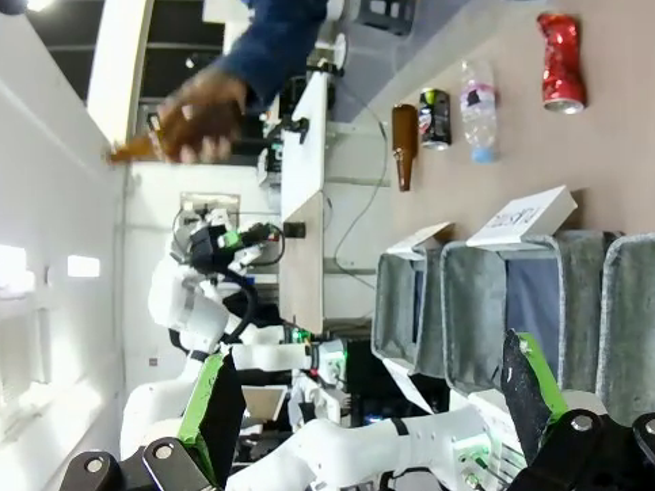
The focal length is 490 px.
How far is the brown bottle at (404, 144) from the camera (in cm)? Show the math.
Actual span ≈ 19.1 cm
Opposite edges: (404, 105), (404, 190)
Span in pixels = 190 − 105 = 85 px
Distance from the camera = focal length × actual span / span in pixels = 490 × 19.1 / 85 = 110.1 cm
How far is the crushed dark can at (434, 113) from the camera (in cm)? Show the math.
Actual span ≈ 11.8 cm
Opposite edges: (434, 88), (434, 148)
Span in pixels = 148 − 88 = 60 px
Distance from the camera = focal length × actual span / span in pixels = 490 × 11.8 / 60 = 96.4 cm
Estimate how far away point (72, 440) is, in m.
3.155
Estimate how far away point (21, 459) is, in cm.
222.1
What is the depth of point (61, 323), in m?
3.304
